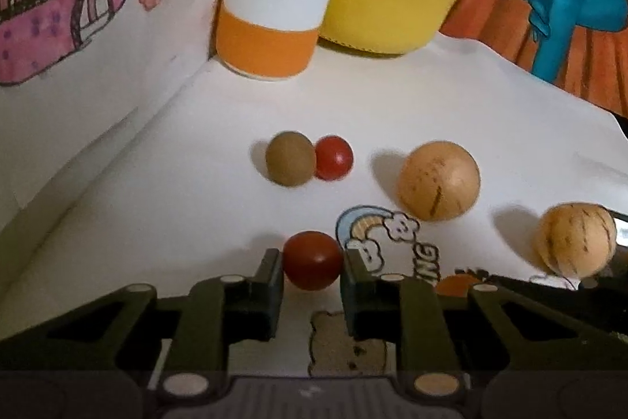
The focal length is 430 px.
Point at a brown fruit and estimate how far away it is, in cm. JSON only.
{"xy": [440, 176], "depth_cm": 21.7}
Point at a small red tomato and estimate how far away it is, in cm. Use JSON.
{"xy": [334, 153], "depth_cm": 23.2}
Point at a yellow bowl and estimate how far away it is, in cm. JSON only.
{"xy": [379, 10], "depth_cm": 34.8}
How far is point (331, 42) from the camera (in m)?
0.410
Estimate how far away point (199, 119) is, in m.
0.255
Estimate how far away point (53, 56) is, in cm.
12.4
